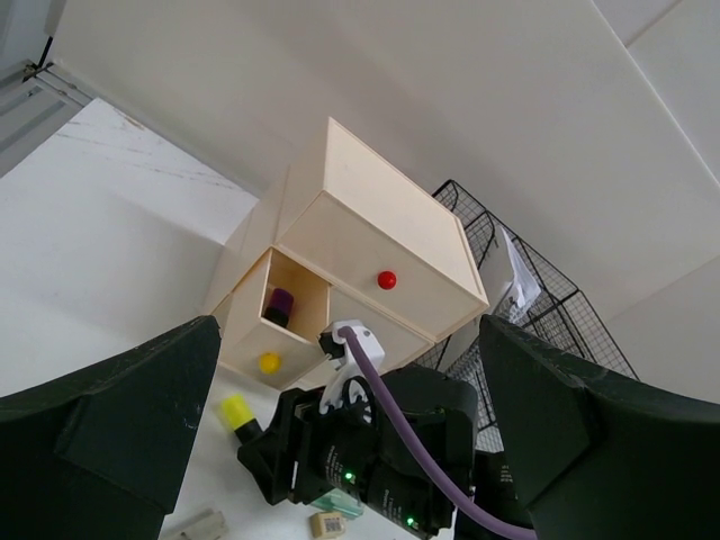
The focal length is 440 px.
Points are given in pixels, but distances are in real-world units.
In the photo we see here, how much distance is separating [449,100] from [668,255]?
0.59 meters

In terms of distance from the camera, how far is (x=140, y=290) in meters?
0.48

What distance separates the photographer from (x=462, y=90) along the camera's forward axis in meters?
0.68

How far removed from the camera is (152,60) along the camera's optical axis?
2.088 ft

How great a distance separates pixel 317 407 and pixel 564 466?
0.29 m

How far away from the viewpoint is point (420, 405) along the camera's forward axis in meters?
0.29

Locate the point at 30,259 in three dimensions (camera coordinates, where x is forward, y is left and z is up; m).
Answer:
(0.422, 0.322, 0.017)

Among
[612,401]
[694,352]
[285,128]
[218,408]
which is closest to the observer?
[612,401]

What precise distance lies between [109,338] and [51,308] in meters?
0.06

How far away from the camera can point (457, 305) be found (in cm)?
47.9

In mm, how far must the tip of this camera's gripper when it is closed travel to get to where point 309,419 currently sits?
234

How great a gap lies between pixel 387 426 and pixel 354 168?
0.27m

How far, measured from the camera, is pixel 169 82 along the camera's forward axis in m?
0.66

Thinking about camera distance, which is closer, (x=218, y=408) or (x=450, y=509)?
(x=450, y=509)

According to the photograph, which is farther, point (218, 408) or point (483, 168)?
point (483, 168)

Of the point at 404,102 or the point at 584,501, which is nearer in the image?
the point at 584,501

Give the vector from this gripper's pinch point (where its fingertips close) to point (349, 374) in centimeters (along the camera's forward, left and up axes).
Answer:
(21.3, 0.6, -6.4)

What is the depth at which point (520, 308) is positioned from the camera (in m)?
0.58

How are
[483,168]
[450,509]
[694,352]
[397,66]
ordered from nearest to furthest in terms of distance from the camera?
[450,509], [397,66], [483,168], [694,352]

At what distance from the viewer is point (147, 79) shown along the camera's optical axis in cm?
65.3

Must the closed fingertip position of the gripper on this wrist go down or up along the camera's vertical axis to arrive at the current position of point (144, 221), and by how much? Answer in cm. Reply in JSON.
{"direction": "up", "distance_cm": 8.6}

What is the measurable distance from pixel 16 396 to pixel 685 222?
41.24 inches

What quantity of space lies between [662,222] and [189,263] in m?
0.86

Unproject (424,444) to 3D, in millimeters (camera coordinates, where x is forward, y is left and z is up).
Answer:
(294, -41, -113)

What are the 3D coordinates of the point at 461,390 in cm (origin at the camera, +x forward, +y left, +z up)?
(29.8, -6.7, -7.8)

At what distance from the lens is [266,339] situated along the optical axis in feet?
1.22

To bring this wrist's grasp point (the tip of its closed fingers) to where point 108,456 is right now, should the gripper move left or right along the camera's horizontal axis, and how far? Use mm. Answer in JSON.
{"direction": "left", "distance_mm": 45}
